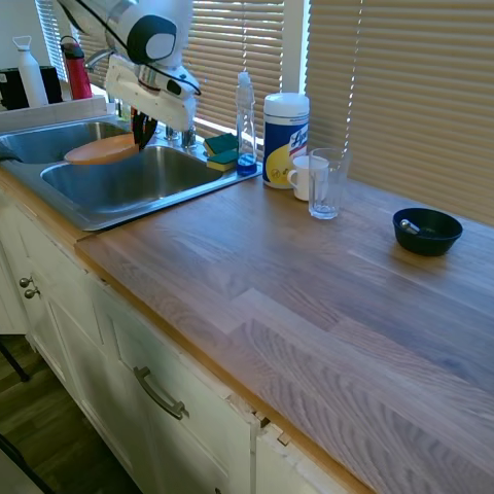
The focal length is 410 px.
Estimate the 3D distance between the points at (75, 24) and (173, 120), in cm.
23.6
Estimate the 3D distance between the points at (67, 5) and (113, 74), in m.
0.179
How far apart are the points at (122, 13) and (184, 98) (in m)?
0.184
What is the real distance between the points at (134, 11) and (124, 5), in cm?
2.1
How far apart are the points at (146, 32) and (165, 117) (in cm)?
20.8
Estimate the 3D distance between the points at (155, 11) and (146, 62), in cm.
7.9
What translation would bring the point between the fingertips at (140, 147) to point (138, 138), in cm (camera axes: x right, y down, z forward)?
0.2, -1.5, -2.5
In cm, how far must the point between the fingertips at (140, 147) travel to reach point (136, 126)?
5.6
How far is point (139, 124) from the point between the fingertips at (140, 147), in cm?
6.3
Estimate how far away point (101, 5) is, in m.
0.657
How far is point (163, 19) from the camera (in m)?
0.676
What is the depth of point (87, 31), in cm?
69.7
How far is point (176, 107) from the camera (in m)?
0.832
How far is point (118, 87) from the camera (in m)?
0.846
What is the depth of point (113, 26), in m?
0.657
